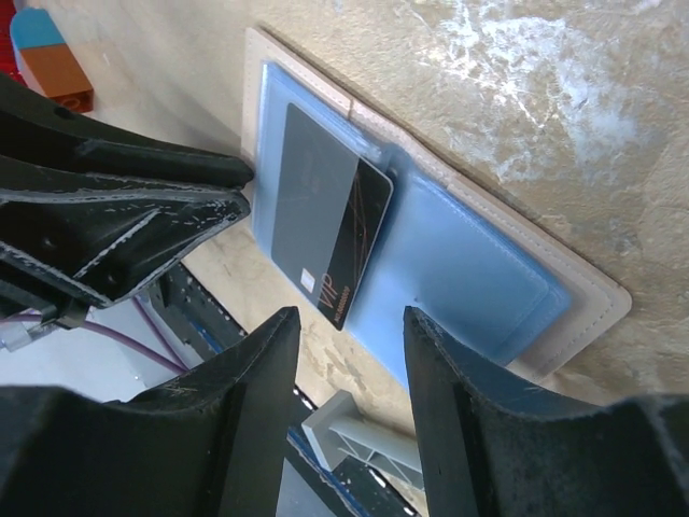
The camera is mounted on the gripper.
The spot at (435, 418) and the spot at (374, 240) differ in depth, and the closer of them is the spot at (435, 418).
Looking through the camera, the spot at (146, 23) is about 0.216 metres away.
Looking through the camera, the spot at (399, 332) is about 0.164 metres away.
In camera coordinates, the spot at (142, 378) has a depth of 0.766 metres.
